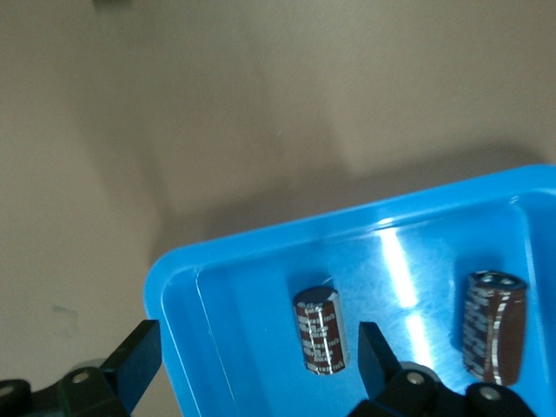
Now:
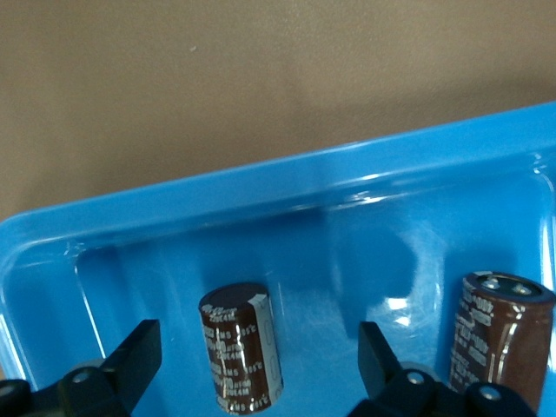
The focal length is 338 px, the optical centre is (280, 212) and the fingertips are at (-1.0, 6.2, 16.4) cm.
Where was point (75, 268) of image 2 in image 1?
[196, 281]
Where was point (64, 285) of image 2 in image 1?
[191, 293]
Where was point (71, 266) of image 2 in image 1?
[194, 280]
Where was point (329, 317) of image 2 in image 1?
[377, 307]
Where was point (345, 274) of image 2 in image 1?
[386, 278]
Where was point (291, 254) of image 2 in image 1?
[349, 266]
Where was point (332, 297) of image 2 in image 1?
[379, 294]
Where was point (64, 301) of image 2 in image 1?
[191, 303]
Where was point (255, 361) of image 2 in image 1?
[334, 337]
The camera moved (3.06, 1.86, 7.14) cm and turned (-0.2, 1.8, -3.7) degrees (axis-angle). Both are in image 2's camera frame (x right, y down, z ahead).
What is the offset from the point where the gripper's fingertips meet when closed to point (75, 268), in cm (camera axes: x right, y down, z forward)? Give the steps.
In image 1: (196, 281)
Lens distortion: small
With the camera's turn undone = (196, 281) rotated by (0.2, -1.8, 3.7) degrees = (180, 274)
Disparity in x = 180 - 75 = 105 px
Pixels from centre = 180 - 280 = -100 px
Depth = (focal length · move right - pixels from centre · move ahead) / disparity = (338 · 3.06 - (-100) · 7.14) / 105 = (1034.28 - (-714)) / 105 = 1748.28 / 105 = 16.7 cm
Right of the camera = (x - centre x) · depth / focal length = (75 - 280) · 16.7 / 338 = -10.1 cm
Down from the camera = (y - centre y) · depth / focal length = (268 - 212) · 16.7 / 338 = 2.8 cm
From the fingertips = (right, down, depth) - fingertips = (-10.1, 2.8, 16.7) - (-1.0, 6.2, 16.4) = (-9.1, -3.4, 0.3) cm
Would the fingertips close on that exact spot? no
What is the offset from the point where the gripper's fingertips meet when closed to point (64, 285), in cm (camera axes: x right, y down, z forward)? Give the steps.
In image 1: (191, 293)
Lens distortion: small
With the camera's turn undone = (191, 293) rotated by (0.2, -1.8, 3.7) degrees = (175, 286)
Disparity in x = 175 - 64 = 111 px
Pixels from centre = 175 - 280 = -105 px
Depth = (focal length · move right - pixels from centre · move ahead) / disparity = (338 · 3.06 - (-105) · 7.14) / 111 = (1034.28 - (-749.7)) / 111 = 1783.98 / 111 = 16.1 cm
Right of the camera ≈ -10.5 cm
Down from the camera ≈ 3.5 cm
From the fingertips = (right, down, depth) - fingertips = (-10.5, 3.5, 16.1) - (-1.0, 6.2, 16.4) = (-9.5, -2.7, -0.3) cm
Would the fingertips close on that exact spot? no
